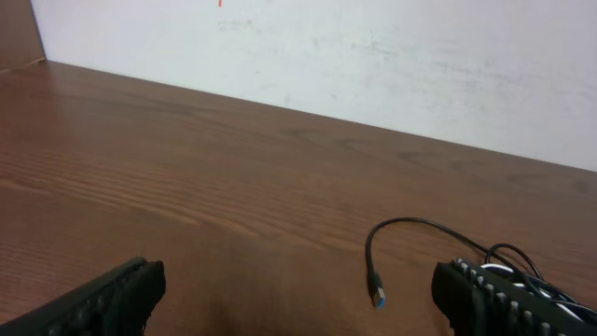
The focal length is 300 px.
At what distance from the camera does the surface at <551, 279> appear? around 34 cm
At what distance from the camera does the surface at <385, 16> appear? around 50 cm
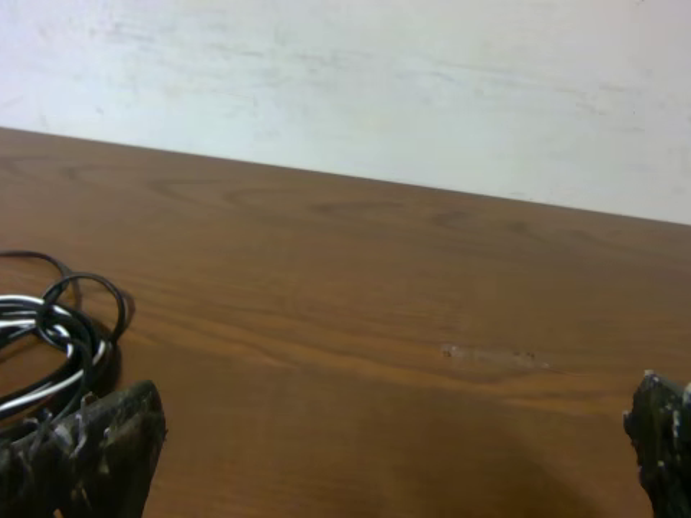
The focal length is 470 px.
At what distance from the camera does the surface at <425, 396> appear? around 31 cm
At what distance from the camera does the surface at <105, 289> appear? around 40 cm
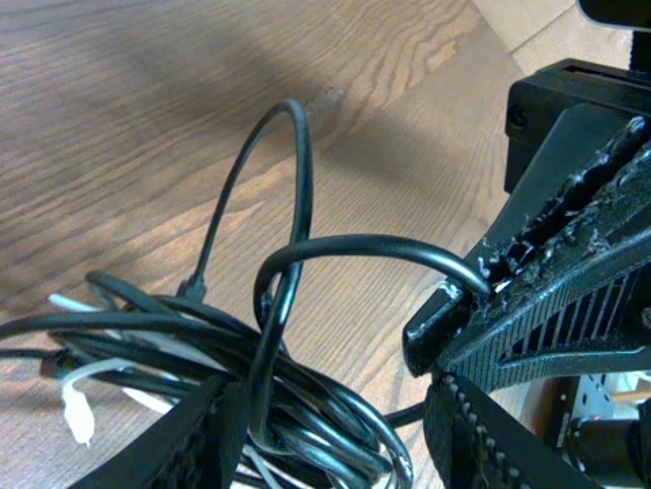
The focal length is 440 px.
At what distance from the camera does the surface at <176, 340> appear? around 12 cm
At what distance from the camera does the surface at <75, 152> appear? around 30 cm
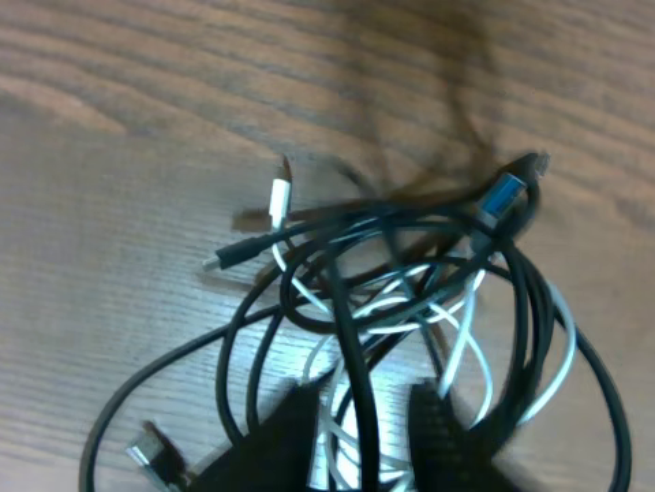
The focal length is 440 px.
At what distance from the camera does the surface at <238, 230> appear? around 22 cm
At what distance from the camera does the surface at <557, 23> appear? around 20 cm
